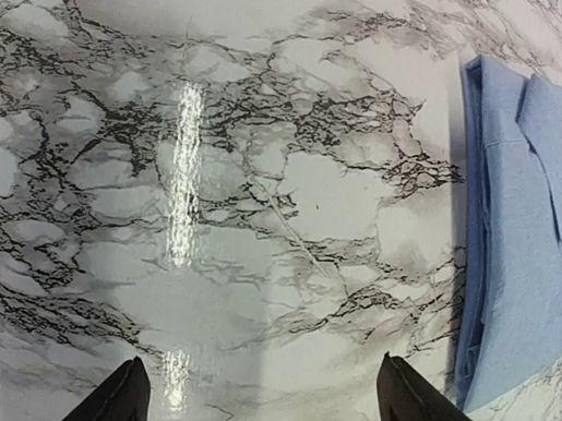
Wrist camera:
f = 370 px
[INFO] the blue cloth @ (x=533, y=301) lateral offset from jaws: 17.7 cm right.
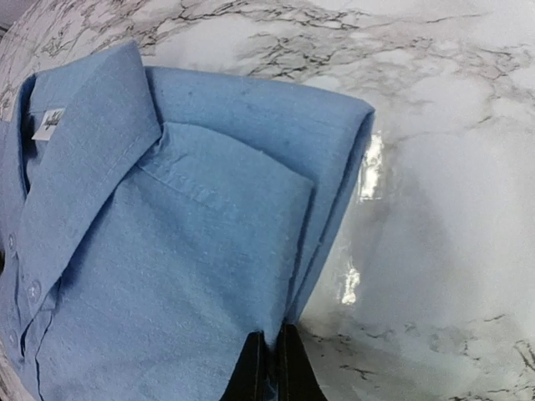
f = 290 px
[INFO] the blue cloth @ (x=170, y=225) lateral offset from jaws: 3.6 cm left.
